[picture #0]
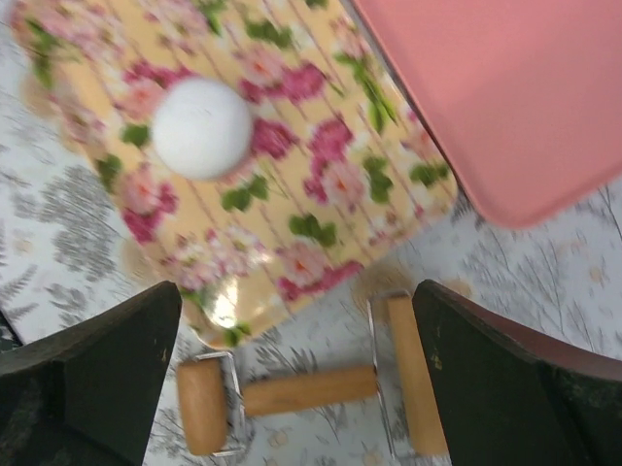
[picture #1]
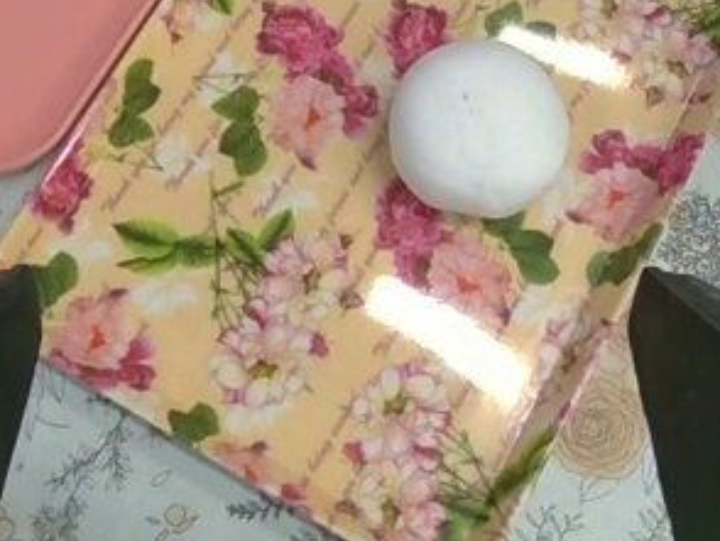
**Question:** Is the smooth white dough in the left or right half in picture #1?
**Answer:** Right.

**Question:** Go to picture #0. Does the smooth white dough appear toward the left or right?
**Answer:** Left.

